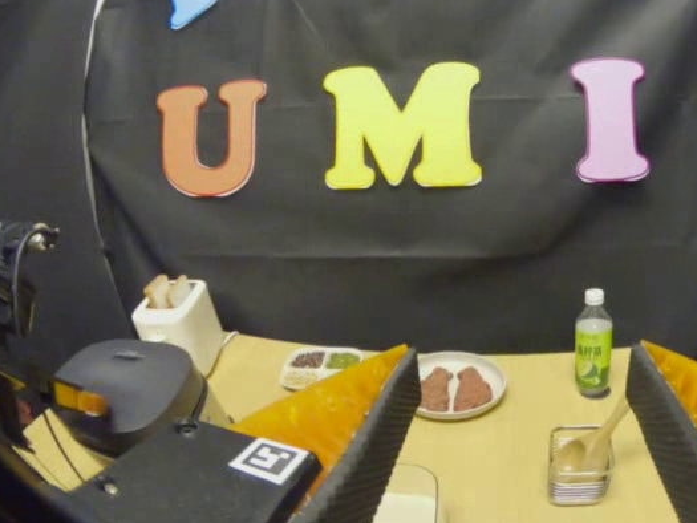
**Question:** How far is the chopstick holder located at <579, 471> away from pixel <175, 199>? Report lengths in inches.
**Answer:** 40

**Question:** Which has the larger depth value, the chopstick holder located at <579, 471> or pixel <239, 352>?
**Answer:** pixel <239, 352>

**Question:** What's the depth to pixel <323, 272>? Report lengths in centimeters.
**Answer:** 102

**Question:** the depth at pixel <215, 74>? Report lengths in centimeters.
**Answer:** 90

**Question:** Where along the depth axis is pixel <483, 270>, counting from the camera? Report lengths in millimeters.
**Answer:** 917

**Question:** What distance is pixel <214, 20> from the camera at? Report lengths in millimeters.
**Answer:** 851

